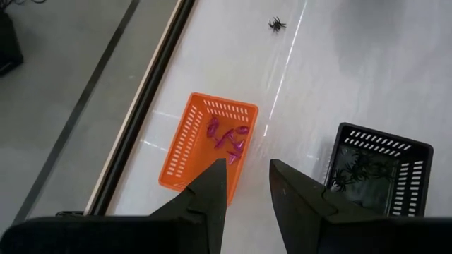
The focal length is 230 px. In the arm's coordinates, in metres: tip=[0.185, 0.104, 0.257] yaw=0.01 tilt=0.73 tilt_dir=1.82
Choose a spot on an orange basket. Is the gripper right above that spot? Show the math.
Orange basket: pixel (192, 155)
Going straight down, the gripper lands at: (271, 200)
Error right in the image ≈ -0.128 m
Error up in the image ≈ 0.074 m
Image right, in the arm's axes = (cos(yaw), sin(yaw)) = (cos(0.01), sin(0.01)) = (1.000, 0.010)
Image up, in the arm's axes = (-sin(yaw), cos(yaw)) = (-0.010, 1.000)
Move = error right × image right + error up × image up = -0.128 × (1.000, 0.010) + 0.074 × (-0.010, 1.000) = (-0.129, 0.073) m
New position = tip + move = (0.185, 0.104) + (-0.129, 0.073) = (0.056, 0.177) m
Length of the move = √((-0.129)² + 0.073²) = 0.148 m
Lined up (within 0.02 m)? 0.148 ≥ 0.02, so no
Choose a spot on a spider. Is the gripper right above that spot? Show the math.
Spider: pixel (277, 25)
Going straight down, the gripper lands at: (271, 200)
Error right in the image ≈ 0.033 m
Error up in the image ≈ 0.325 m
Image right, in the arm's axes = (cos(yaw), sin(yaw)) = (cos(0.01), sin(0.01)) = (1.000, 0.010)
Image up, in the arm's axes = (-sin(yaw), cos(yaw)) = (-0.010, 1.000)
Move = error right × image right + error up × image up = 0.033 × (1.000, 0.010) + 0.325 × (-0.010, 1.000) = (0.030, 0.325) m
New position = tip + move = (0.185, 0.104) + (0.030, 0.325) = (0.215, 0.429) m
Length of the move = √(0.030² + 0.325²) = 0.326 m
Lined up (within 0.02 m)? 0.326 ≥ 0.02, so no
